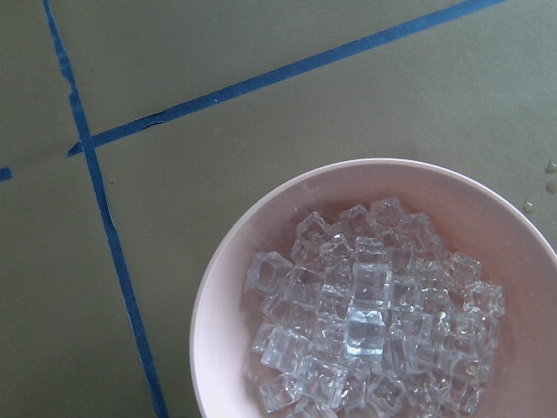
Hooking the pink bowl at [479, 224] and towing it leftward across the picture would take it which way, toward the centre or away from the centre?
toward the centre
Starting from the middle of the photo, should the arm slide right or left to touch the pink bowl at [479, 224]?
right
